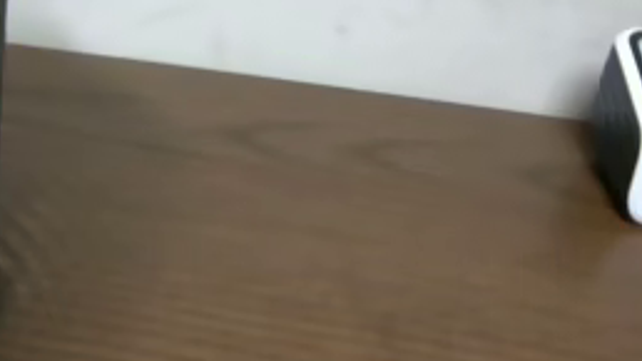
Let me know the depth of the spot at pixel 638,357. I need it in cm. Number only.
38.9
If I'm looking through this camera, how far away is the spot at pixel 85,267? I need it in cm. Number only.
38.6
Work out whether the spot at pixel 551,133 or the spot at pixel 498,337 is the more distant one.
spot at pixel 551,133
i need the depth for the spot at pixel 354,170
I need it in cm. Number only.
50.7
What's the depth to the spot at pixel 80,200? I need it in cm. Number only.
43.7
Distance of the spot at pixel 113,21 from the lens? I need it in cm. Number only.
60.0
